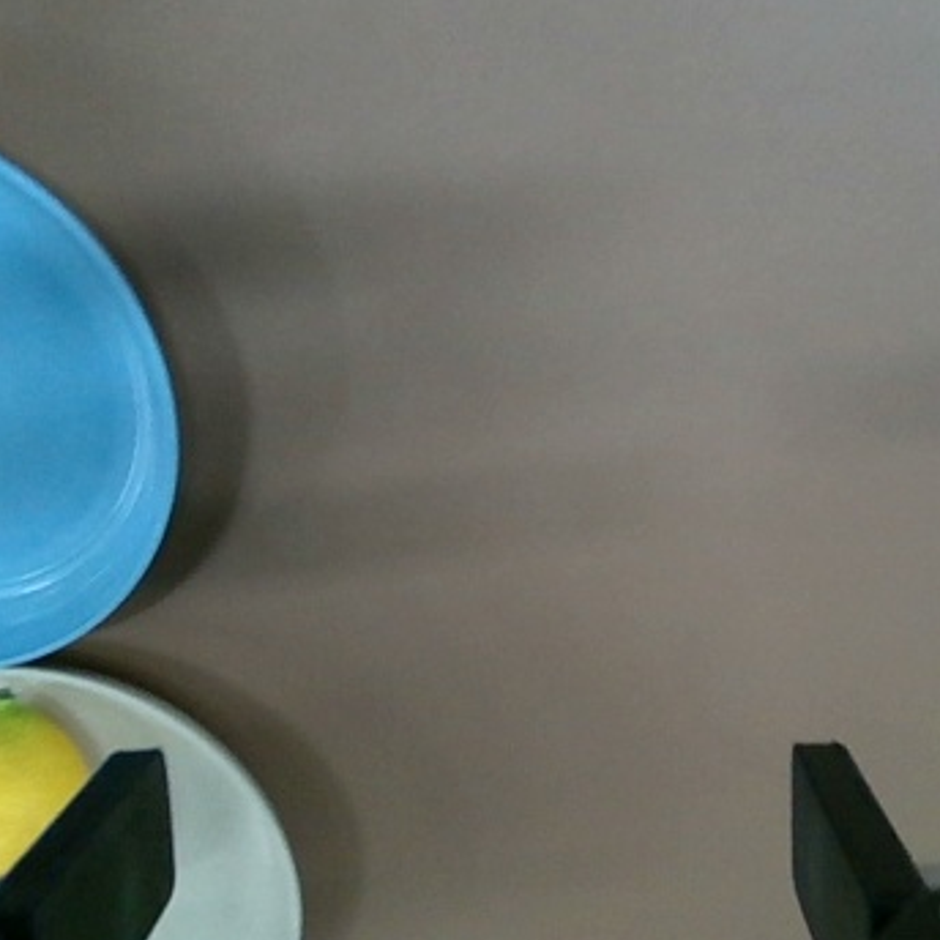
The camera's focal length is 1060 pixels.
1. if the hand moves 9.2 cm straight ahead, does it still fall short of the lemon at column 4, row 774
Yes.
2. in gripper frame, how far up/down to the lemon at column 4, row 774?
Down 10.1 cm.
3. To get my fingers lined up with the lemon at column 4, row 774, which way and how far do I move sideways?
Left 17.8 cm.
